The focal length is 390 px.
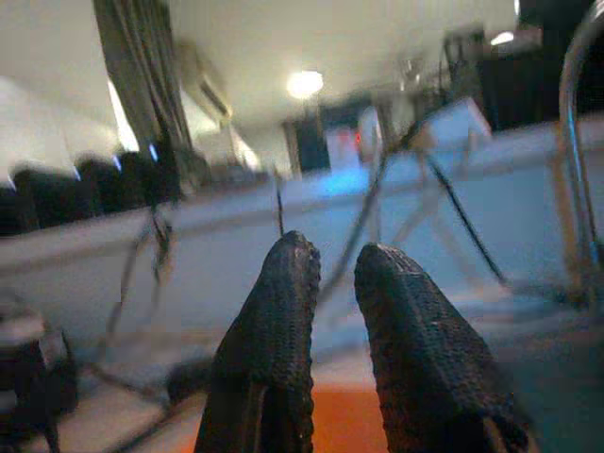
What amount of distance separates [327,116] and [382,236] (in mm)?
221

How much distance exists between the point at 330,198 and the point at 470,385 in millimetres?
477

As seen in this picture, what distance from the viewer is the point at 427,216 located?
0.526 m

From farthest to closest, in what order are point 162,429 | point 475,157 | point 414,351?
point 475,157, point 162,429, point 414,351

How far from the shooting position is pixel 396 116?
0.556 metres

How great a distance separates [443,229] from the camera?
526 mm

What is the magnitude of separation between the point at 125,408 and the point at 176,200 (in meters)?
0.274

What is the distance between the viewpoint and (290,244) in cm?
9.5

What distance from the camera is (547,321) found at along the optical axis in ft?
1.499

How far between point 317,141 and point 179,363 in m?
0.382

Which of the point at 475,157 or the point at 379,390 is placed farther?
the point at 475,157

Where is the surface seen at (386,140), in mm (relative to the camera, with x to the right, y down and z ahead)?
(110, -118, 521)

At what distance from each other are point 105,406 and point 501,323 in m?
0.509

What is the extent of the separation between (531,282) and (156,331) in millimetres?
532

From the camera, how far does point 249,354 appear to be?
6.4 cm

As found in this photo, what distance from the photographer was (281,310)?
70mm

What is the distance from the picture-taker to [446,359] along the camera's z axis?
0.200ft

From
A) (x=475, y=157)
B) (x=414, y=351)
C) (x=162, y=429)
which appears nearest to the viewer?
(x=414, y=351)

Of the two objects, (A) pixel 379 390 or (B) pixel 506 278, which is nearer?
(A) pixel 379 390

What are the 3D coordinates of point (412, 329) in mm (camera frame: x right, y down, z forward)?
(19, 18, 67)

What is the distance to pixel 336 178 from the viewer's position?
522mm

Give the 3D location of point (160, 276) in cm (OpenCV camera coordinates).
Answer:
(-21.0, 7.4, 54.7)
